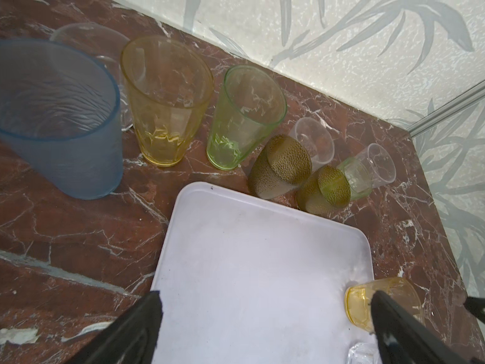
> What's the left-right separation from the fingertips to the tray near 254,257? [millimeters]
19 to the left
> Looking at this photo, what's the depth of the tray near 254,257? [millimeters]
320
